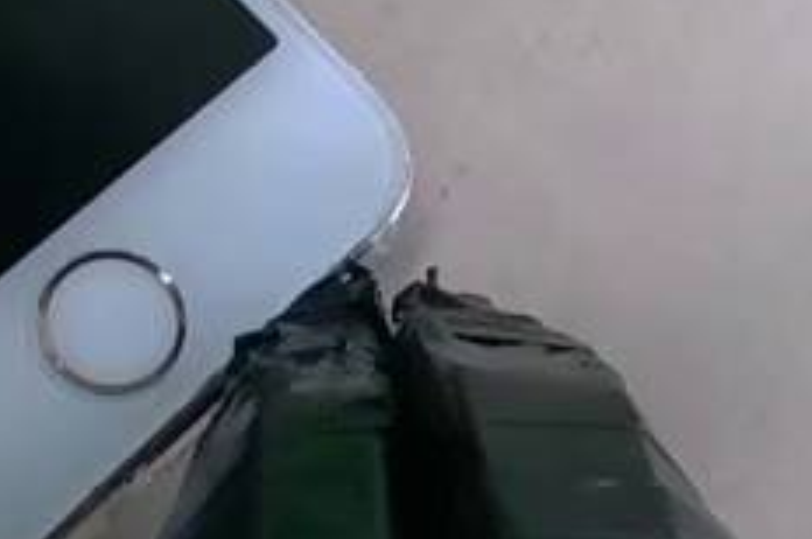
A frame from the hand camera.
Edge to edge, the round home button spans 10mm.
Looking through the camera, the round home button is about 98mm away.
